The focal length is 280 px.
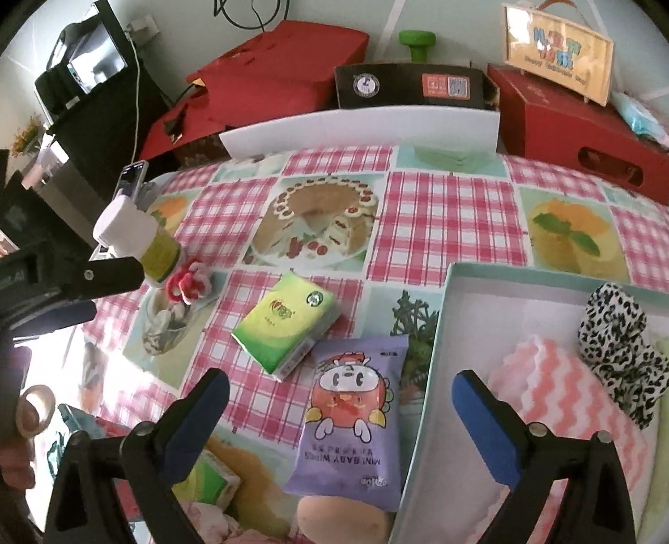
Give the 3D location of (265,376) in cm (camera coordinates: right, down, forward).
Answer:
(-4.8, 7.1, 17.4)

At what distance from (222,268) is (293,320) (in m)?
0.120

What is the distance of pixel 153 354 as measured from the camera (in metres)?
0.211

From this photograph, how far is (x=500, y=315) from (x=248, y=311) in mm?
186

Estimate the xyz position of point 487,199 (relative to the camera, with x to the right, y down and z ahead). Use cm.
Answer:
(13.5, -6.7, 21.1)

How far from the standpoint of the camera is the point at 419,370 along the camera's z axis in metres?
0.153

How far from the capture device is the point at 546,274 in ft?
0.437

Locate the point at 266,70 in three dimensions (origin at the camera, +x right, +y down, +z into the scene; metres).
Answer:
(-0.096, -0.286, 0.303)

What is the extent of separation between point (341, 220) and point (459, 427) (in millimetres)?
186

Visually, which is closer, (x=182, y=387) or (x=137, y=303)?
(x=182, y=387)

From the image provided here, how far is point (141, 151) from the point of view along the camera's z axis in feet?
1.607

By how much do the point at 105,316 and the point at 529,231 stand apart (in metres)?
0.470

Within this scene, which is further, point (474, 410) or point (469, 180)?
point (469, 180)

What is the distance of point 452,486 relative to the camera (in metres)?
0.104

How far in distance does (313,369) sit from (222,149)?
1.878 ft

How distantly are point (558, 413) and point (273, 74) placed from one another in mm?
439

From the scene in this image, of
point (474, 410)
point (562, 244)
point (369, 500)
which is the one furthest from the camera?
point (562, 244)

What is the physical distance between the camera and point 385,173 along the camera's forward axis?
0.255 meters

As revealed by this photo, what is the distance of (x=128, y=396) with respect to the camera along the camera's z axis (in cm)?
19.1

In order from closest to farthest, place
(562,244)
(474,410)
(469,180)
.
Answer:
(474,410)
(562,244)
(469,180)

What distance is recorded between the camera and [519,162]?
228 millimetres

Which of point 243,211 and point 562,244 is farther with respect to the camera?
point 243,211

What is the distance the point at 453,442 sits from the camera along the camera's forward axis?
0.392 feet
